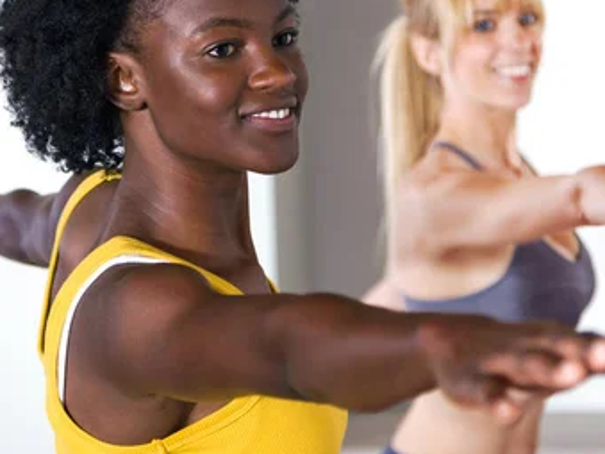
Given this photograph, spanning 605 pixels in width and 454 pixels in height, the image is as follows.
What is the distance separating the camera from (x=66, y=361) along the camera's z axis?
135cm

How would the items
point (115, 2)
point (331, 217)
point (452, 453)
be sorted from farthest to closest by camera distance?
point (331, 217) > point (452, 453) > point (115, 2)

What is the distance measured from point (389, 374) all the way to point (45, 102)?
796 mm

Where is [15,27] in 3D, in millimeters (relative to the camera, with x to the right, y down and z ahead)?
(-355, -246, 1595)

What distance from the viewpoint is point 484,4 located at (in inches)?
126

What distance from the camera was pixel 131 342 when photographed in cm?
119

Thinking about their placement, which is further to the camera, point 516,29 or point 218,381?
point 516,29

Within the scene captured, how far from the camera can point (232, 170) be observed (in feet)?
4.96

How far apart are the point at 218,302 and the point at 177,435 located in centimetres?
26

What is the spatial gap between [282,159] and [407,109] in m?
1.93

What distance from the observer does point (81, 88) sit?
1.53 meters

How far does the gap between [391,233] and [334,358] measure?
2417 mm

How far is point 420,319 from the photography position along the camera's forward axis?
0.92 meters

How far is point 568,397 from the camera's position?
357cm

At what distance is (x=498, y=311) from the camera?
3.17 metres

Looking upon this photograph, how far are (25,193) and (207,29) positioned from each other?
0.92 m

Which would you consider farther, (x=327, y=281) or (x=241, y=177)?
(x=327, y=281)

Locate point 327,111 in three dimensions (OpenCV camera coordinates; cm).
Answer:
(7, -32, 355)

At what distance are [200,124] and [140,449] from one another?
35 centimetres

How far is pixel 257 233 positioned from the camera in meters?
2.99

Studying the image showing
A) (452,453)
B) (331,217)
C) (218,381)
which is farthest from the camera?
(331,217)

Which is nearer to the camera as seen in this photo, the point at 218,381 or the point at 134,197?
the point at 218,381

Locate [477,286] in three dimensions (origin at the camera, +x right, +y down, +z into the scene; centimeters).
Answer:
(43, 15, 320)
